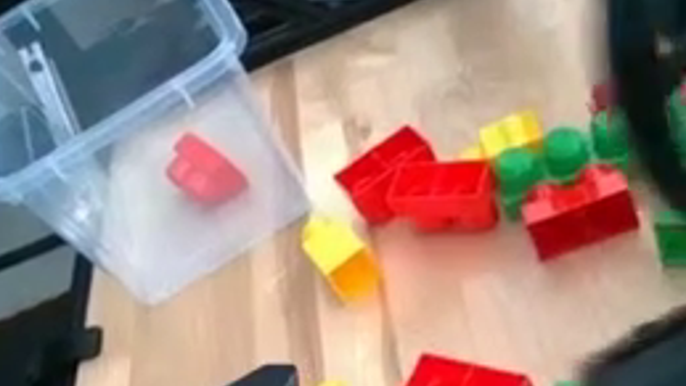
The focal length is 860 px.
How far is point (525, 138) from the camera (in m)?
0.543
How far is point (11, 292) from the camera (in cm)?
225.9
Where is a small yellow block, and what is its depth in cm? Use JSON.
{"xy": [335, 247], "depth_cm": 54.0}
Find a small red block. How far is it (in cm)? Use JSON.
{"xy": [205, 175], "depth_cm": 55.7}
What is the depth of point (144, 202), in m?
0.548
